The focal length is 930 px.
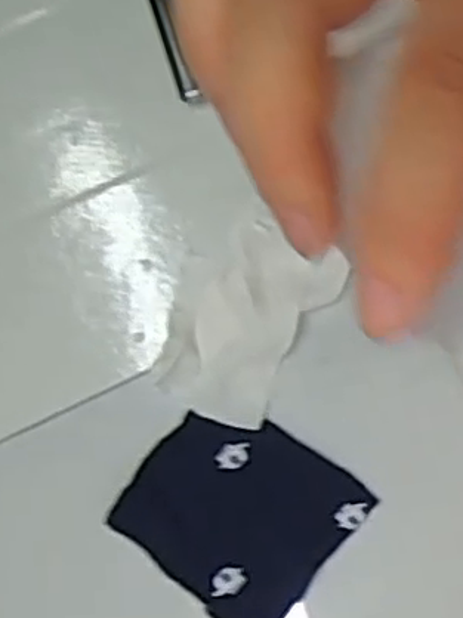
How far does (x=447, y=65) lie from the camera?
0.13 m

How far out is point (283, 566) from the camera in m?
0.28

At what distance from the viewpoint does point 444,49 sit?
12.8 cm

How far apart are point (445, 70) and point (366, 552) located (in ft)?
0.60

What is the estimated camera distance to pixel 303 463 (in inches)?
11.31

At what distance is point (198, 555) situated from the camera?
0.29m

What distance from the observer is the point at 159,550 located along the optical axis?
0.943 feet

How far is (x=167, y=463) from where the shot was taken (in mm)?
293

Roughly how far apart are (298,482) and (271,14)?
179 millimetres

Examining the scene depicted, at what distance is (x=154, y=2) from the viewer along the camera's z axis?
32.4cm

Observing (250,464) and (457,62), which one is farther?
(250,464)

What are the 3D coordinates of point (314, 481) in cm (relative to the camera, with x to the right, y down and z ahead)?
(2.5, 5.2, 28.6)

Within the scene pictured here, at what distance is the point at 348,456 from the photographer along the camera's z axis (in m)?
0.29

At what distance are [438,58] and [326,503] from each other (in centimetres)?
18.1

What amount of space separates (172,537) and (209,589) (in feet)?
0.06

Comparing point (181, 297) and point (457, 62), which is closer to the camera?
point (457, 62)

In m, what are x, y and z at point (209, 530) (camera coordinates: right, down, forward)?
(-0.006, 0.066, 0.288)

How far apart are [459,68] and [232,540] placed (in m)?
0.19

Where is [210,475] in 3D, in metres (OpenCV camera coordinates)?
(-0.006, 0.050, 0.290)

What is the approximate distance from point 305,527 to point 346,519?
0.01 m
